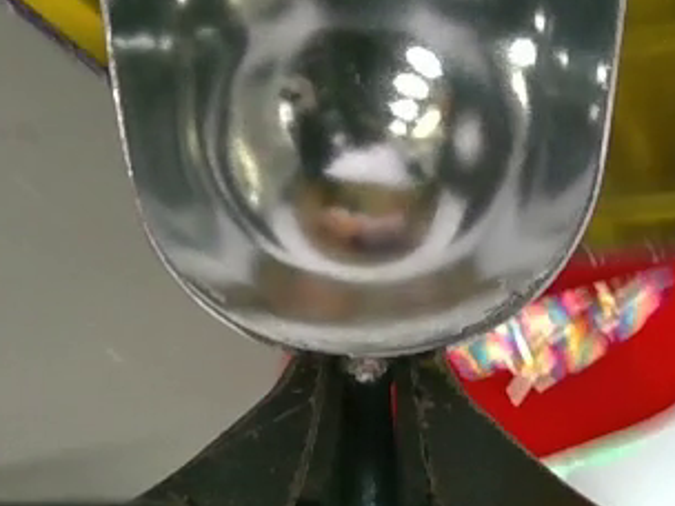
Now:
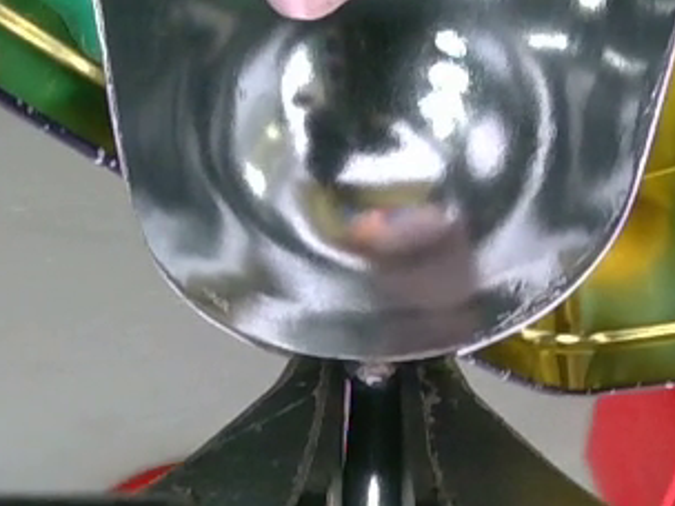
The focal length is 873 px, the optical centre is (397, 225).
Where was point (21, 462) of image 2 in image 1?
out of view
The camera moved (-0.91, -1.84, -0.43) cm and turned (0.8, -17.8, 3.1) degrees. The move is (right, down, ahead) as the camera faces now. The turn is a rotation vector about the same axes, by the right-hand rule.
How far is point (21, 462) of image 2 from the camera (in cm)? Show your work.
Same point in image 1: out of view, so can't triangulate
Depth ~ 26.5 cm
